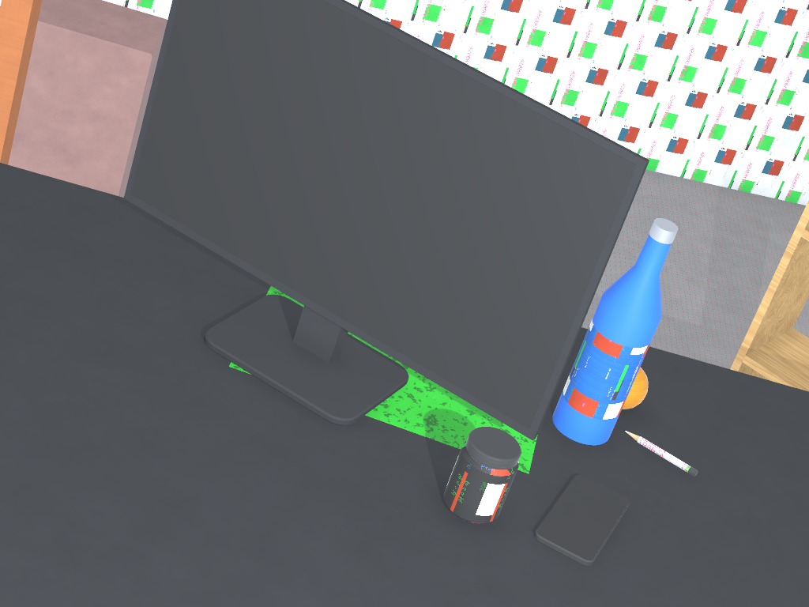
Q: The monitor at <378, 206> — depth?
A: 2.15 meters
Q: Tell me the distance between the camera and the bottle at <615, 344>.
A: 2.24 meters
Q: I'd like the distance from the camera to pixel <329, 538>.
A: 2.01 meters
